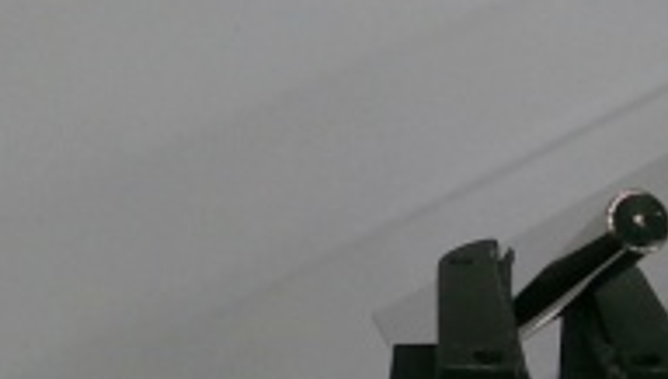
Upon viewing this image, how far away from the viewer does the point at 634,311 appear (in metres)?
0.084

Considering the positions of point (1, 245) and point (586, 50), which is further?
point (586, 50)

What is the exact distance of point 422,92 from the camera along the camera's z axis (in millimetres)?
249

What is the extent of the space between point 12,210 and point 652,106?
19.8 cm

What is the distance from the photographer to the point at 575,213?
0.216m

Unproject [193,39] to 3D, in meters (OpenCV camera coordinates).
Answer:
(-0.046, -0.049, 0.270)

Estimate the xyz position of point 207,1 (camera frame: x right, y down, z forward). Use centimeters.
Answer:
(-4.2, -6.4, 28.0)

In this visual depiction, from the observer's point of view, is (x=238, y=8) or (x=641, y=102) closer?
(x=641, y=102)

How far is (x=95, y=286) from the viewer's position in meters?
0.217

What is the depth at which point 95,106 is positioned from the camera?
10.08 inches

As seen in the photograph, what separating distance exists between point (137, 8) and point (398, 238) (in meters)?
0.130

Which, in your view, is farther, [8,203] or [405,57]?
[405,57]

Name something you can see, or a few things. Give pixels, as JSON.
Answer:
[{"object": "small metal post", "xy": [593, 259]}]

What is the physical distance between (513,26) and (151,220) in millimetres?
136

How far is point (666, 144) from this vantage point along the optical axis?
0.228 metres

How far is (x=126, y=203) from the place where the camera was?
0.233 meters

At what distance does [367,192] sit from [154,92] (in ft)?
0.260

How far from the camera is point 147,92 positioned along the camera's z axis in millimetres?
258
